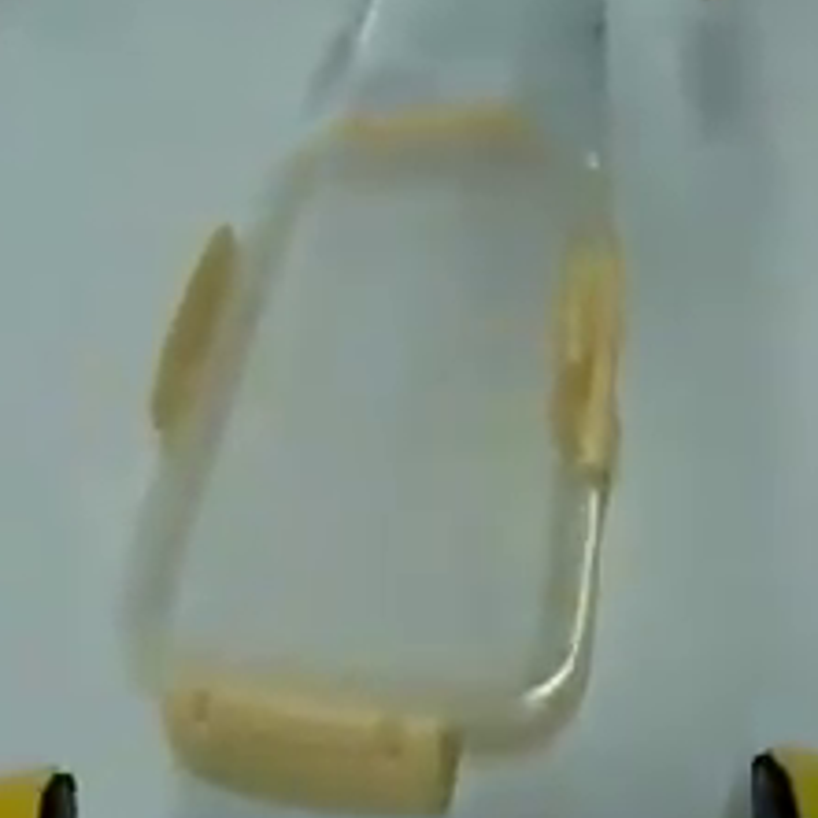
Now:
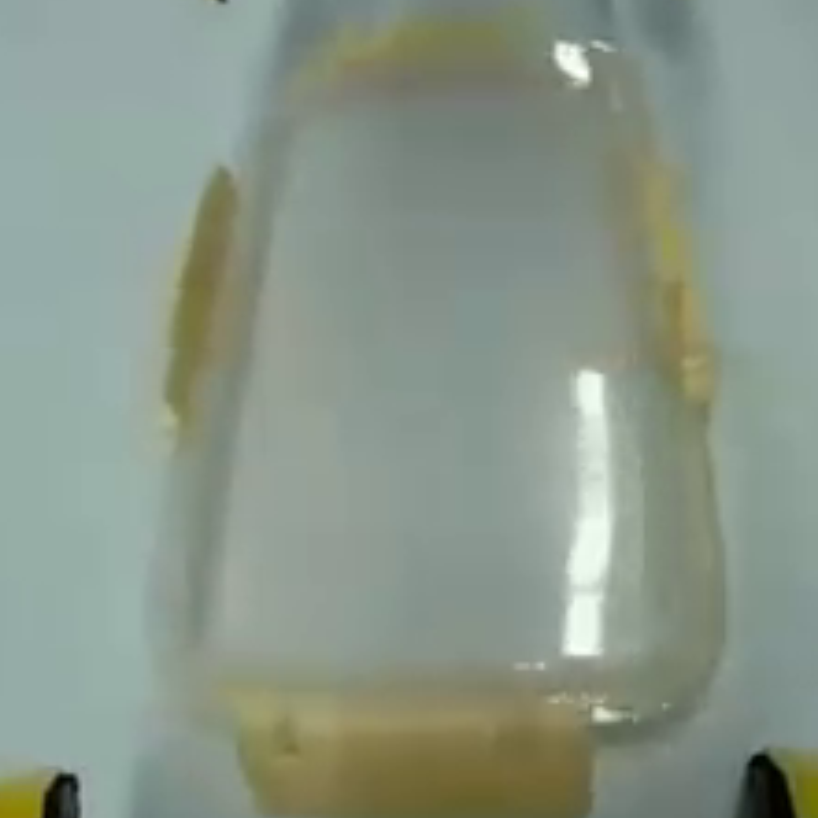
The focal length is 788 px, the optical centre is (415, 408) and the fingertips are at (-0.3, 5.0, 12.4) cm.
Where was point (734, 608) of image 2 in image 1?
[605, 646]
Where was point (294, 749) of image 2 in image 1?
[204, 717]
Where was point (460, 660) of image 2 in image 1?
[360, 663]
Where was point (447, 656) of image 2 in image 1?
[348, 657]
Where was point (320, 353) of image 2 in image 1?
[300, 394]
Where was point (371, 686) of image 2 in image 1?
[283, 675]
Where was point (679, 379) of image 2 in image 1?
[577, 447]
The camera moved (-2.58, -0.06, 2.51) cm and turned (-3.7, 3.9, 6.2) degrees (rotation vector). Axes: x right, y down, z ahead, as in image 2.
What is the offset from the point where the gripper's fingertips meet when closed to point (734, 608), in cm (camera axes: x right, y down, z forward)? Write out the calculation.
In image 1: (605, 646)
Lens distortion: too large to triangulate
Depth by eye ≈ 13.4 cm
Right of the camera ≈ 5.9 cm
Down from the camera ≈ 3.7 cm
Offset = (right, down, depth) - fingertips = (5.9, 3.7, 13.4) - (-0.3, 5.0, 12.4) = (6.2, -1.3, 1.0) cm
Between the fingers? no
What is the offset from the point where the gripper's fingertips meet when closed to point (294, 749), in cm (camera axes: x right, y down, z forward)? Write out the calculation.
In image 1: (204, 717)
Lens distortion: significant, but it mostly cancels in the depth
With the camera's turn undone = (204, 717) rotated by (3.7, -3.9, -6.2) degrees = (183, 689)
Parallax in x = 183 - 294 = -111 px
Pixels from centre = 183 - 415 = -232 px
Depth = (focal length * move right - pixels from centre * move ahead) / parallax = (788 * (-2.58) - (-232) * 2.51) / (-111) = (-2033.04 - (-582.32)) / (-111) = -1450.72 / (-111) = 13.1 cm
Right of the camera ≈ -2.2 cm
Down from the camera ≈ 6.1 cm
Offset = (right, down, depth) - fingertips = (-2.2, 6.1, 13.1) - (-0.3, 5.0, 12.4) = (-1.9, 1.1, 0.7) cm
Between the fingers? maybe
